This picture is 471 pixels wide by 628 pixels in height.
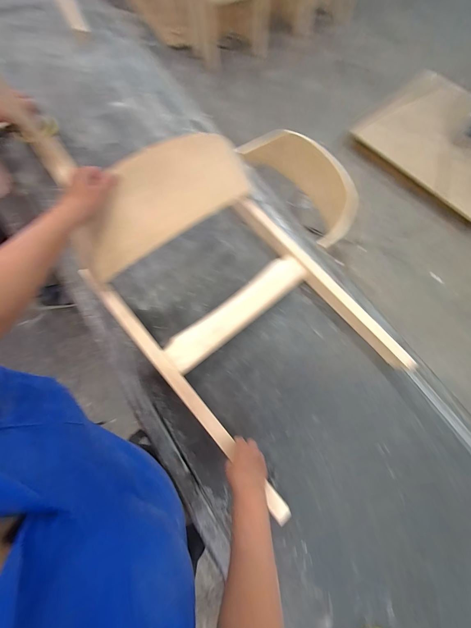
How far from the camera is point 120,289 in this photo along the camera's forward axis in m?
0.744

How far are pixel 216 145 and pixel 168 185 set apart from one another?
14.3 cm

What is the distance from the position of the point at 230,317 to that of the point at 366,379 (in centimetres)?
38.6

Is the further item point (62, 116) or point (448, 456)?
point (62, 116)

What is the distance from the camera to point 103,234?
20.69 inches

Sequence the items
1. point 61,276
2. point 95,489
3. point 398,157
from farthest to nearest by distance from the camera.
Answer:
point 398,157 > point 61,276 > point 95,489

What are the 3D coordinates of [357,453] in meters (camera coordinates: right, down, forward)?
(0.289, 0.330, 0.613)

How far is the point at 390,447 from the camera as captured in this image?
0.619m

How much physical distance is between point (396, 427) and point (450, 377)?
1303 millimetres

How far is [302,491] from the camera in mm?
587

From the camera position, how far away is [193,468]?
0.602 m

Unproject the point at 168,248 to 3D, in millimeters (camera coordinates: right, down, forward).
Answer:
(-200, -195, 770)

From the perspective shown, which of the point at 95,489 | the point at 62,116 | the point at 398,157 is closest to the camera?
the point at 95,489

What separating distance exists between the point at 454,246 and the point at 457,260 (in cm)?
8.5

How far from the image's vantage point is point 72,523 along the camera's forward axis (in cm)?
18.9

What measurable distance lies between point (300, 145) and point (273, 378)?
88.7 centimetres

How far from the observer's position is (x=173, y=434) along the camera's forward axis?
0.622m

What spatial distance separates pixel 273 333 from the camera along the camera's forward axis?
71.5 cm

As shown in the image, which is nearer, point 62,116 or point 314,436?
point 314,436

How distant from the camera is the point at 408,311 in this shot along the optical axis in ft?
5.597

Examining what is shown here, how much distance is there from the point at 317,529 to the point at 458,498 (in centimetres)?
33.9

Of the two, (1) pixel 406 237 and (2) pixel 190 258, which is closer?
(2) pixel 190 258

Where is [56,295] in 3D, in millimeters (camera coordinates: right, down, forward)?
(-990, -103, 1429)
